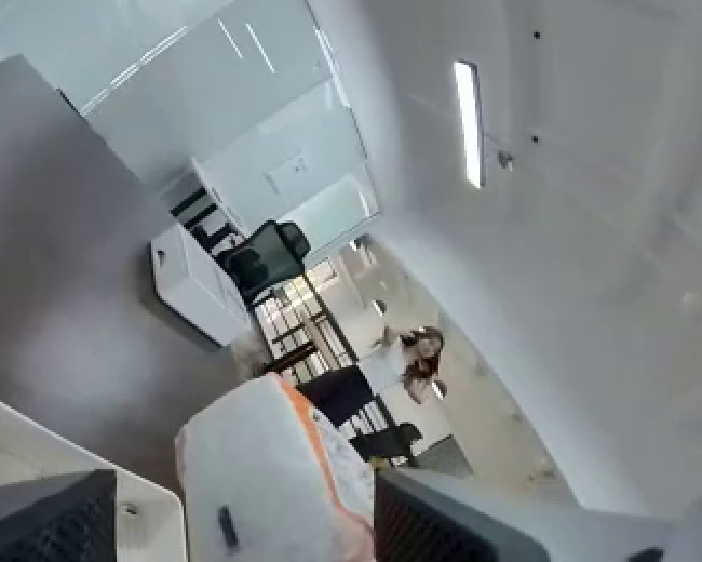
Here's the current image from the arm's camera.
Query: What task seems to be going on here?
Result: Possibly handling a bag-like object
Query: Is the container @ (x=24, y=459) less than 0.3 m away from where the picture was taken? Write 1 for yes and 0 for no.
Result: 1
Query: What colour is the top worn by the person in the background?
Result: The person's top is white.
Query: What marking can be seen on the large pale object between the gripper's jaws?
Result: It has an orange stripe running along it.
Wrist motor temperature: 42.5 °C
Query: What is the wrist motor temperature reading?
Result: The wrist motor temperature is 42.5 °C.
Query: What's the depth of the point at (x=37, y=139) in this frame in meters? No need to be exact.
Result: Roughly 0.4 m
